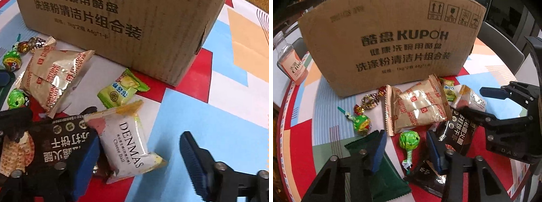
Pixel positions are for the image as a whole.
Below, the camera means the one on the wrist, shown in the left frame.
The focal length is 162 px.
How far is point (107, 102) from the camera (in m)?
0.148
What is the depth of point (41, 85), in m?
0.119
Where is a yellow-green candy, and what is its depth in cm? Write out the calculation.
Position in the image: (122, 89)
Edges: (104, 105), (138, 78)
Size in pixels = √((138 - 104)² + (105 - 78)²) = 43 px
Real size ≈ 4.2 cm
Distance = focal length × real size / size in pixels = 162 × 4.2 / 43 = 15.8 cm
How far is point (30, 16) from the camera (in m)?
0.161
